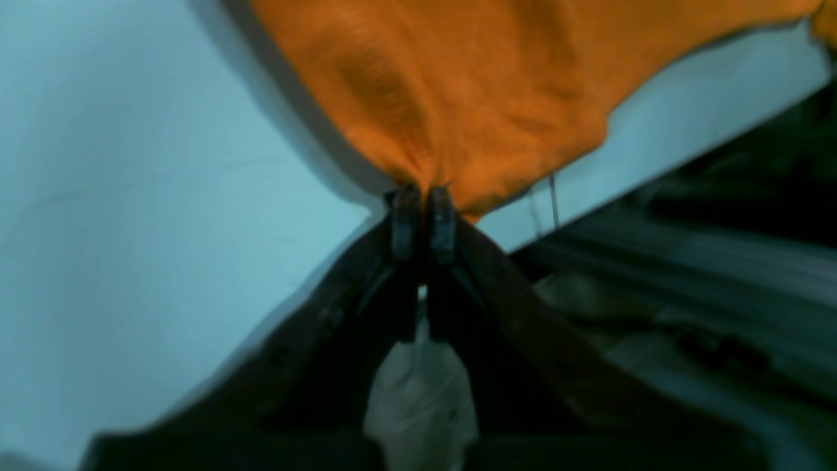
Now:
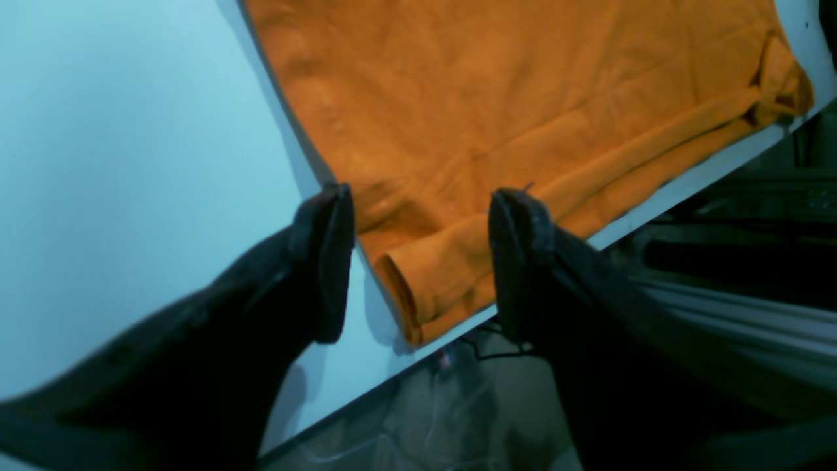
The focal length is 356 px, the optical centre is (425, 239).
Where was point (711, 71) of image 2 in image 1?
out of view
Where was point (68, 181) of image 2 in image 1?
out of view
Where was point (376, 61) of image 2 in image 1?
out of view
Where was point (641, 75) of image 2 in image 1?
out of view
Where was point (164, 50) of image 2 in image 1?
out of view
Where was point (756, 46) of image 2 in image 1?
out of view
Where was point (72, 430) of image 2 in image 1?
on the gripper
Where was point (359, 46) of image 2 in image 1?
out of view
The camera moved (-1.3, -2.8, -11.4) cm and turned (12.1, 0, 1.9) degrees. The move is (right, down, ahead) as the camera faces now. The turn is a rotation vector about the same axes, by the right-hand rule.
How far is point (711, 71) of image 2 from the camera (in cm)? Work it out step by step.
In image 1: out of view, so can't triangulate
Depth by eye ≈ 34.1 cm
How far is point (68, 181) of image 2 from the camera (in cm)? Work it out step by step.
In image 1: out of view, so can't triangulate
Depth by eye ≈ 14.7 cm
